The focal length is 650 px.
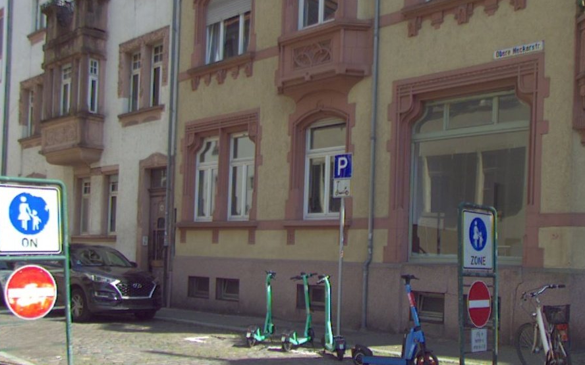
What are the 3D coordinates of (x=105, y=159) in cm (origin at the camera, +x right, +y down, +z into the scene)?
(-556, -65, 1932)

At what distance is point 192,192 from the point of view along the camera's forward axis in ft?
54.3

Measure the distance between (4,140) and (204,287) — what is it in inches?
499

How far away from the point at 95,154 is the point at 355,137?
9.56 m

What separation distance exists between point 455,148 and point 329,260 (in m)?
3.71

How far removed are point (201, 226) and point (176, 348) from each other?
6.05 meters

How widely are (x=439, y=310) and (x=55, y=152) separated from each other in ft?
44.0

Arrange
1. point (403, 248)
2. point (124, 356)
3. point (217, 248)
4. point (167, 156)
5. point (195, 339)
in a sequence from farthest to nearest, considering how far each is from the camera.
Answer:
point (167, 156) → point (217, 248) → point (403, 248) → point (195, 339) → point (124, 356)

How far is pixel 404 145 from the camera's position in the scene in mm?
12259

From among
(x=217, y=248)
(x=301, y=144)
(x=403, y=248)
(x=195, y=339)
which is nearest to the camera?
(x=195, y=339)

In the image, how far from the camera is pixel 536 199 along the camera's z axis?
10.3 m

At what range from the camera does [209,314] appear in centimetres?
1505

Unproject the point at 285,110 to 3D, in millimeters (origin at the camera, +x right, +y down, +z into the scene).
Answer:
(-158, -1483, 14339)

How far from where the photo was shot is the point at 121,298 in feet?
43.1

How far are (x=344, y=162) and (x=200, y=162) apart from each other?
6249 mm

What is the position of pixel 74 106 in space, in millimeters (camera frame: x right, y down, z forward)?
(-6481, -2165, 19555)

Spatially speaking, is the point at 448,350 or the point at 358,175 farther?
the point at 358,175

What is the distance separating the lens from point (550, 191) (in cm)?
1021

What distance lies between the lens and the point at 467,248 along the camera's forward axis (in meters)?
8.40

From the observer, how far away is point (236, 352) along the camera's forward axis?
32.0 feet

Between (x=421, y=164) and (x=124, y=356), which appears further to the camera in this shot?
(x=421, y=164)

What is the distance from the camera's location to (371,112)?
12709 millimetres

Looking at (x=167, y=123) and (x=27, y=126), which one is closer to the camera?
(x=167, y=123)
